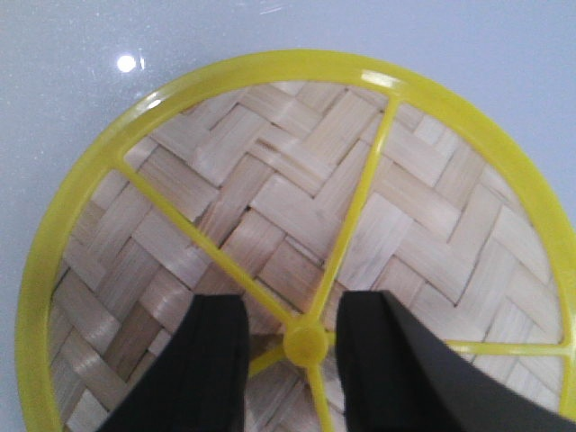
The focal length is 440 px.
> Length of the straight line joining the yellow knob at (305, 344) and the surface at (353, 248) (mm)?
Approximately 37 millimeters.
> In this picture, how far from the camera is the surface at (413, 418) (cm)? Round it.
Approximately 7 centimeters.
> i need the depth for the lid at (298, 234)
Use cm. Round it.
Approximately 15 centimeters.
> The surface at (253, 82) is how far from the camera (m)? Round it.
Approximately 0.18 meters.
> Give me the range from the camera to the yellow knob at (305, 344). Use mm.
Approximately 134 millimeters.
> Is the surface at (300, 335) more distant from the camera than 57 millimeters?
Yes.
